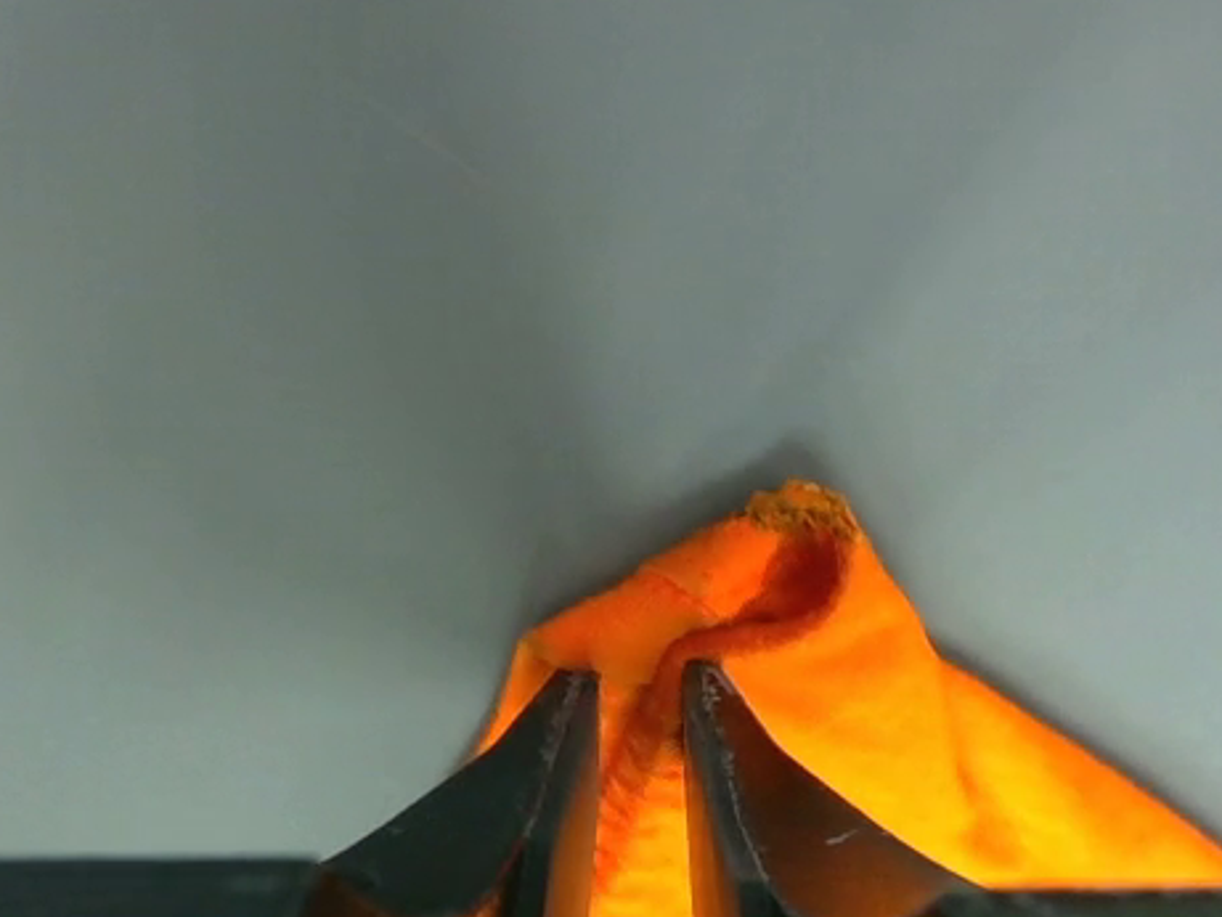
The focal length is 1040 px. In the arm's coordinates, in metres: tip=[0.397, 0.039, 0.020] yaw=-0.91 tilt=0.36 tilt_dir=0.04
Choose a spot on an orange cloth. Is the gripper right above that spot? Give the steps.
Orange cloth: pixel (780, 592)
Where the gripper would land: (637, 688)
Offset right in the image ~ 0.019 m
Offset up in the image ~ 0.015 m
Image right, in the arm's axes = (cos(yaw), sin(yaw)) = (cos(-0.91), sin(-0.91)) = (0.614, -0.790)
Image up, in the arm's axes = (-sin(yaw), cos(yaw)) = (0.790, 0.614)
Move = offset right * image right + offset up * image up = 0.019 * (0.614, -0.790) + 0.015 * (0.790, 0.614) = (0.024, -0.006) m
Target = tip + move = (0.397, 0.039) + (0.024, -0.006) = (0.421, 0.033) m
Length of the move = sqrt(0.024**2 + (-0.006)**2) = 0.025 m
Lined up (within 0.02 m)? 0.025 >= 0.02, so no
